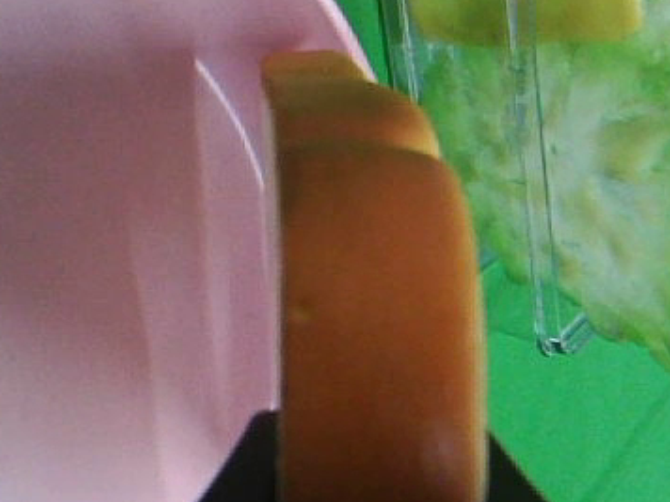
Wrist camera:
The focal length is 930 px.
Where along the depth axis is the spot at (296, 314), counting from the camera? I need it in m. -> 0.080
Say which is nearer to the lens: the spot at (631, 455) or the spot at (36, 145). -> spot at (36, 145)
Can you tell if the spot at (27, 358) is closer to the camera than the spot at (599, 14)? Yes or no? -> yes
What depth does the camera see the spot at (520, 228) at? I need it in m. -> 0.266
